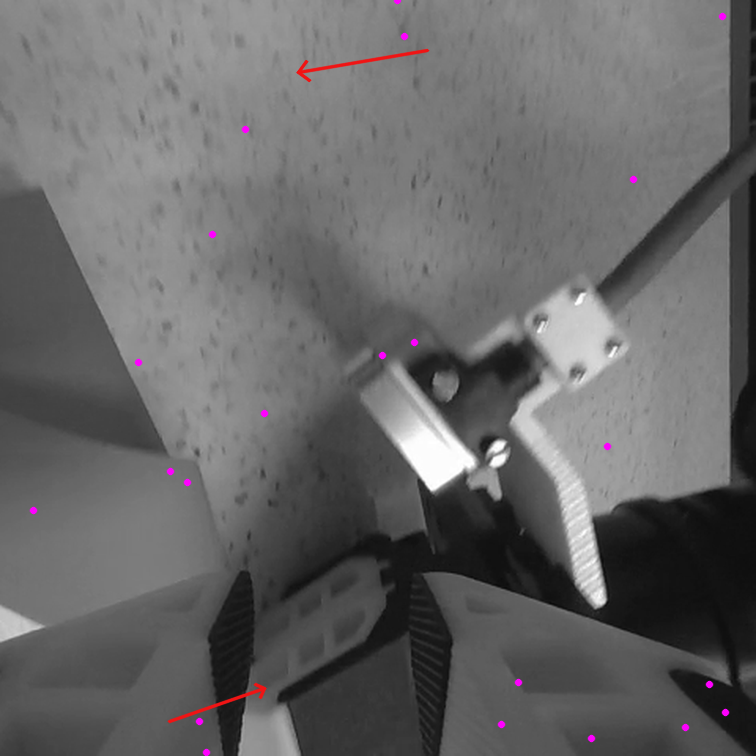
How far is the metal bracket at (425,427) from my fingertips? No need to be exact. 6 centimetres
